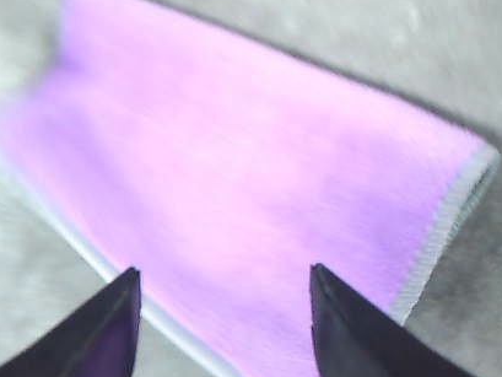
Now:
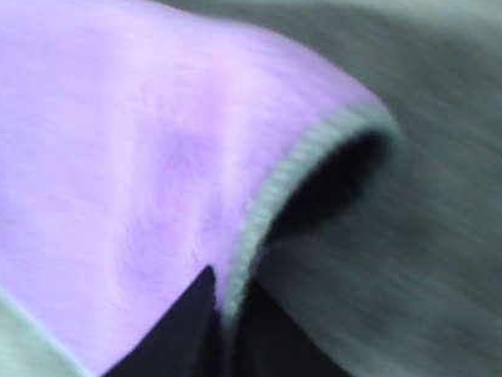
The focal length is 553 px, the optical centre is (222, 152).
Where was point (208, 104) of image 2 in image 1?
[317, 123]
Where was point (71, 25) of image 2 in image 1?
[206, 47]
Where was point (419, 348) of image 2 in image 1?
[433, 295]
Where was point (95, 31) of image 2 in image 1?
[228, 56]
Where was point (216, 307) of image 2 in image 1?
on the gripper
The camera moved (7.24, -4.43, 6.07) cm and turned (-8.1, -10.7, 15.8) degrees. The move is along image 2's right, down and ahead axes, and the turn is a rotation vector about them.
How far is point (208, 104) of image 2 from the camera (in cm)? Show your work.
Match in image 1: (317, 123)
Lens distortion: small
Corrected for the turn = (317, 123) rotated by (8.1, 10.7, -15.8) degrees = (406, -1)
Parallax in x = 406 - 208 = 198 px
Pixels from centre = 406 - 222 = 184 px
Depth = (focal length × move right - pixels from centre × move ahead) / parallax = (553 × 7.24 - 184 × 6.07) / 198 = (4003.72 - 1116.88) / 198 = 2886.84 / 198 = 14.6 cm
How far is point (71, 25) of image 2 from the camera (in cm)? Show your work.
Match in image 1: (206, 47)
Lens distortion: small
Corrected for the turn = (206, 47) rotated by (8.1, 10.7, -15.8) degrees = (270, -43)
Parallax in x = 270 - 71 = 199 px
Pixels from centre = 270 - 222 = 48 px
Depth = (focal length × move right - pixels from centre × move ahead) / parallax = (553 × 7.24 - 48 × 6.07) / 199 = (4003.72 - 291.36) / 199 = 3712.36 / 199 = 18.7 cm
